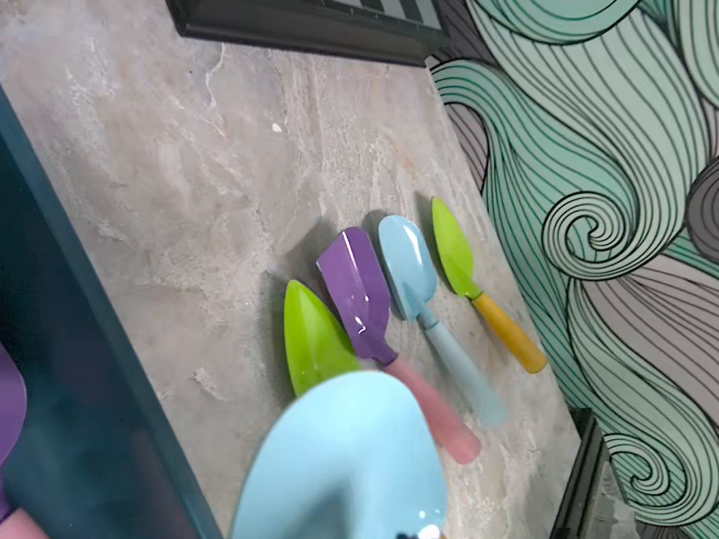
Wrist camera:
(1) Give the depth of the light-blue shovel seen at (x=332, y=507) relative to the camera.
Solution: approx. 9.8 centimeters
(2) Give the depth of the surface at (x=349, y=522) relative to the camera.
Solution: approx. 10.2 centimeters
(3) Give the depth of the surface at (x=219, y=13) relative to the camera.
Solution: approx. 30.7 centimeters
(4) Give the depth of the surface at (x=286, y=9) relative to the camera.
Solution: approx. 34.2 centimeters
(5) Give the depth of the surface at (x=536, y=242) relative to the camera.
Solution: approx. 65.8 centimeters
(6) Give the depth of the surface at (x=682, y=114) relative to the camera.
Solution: approx. 54.6 centimeters
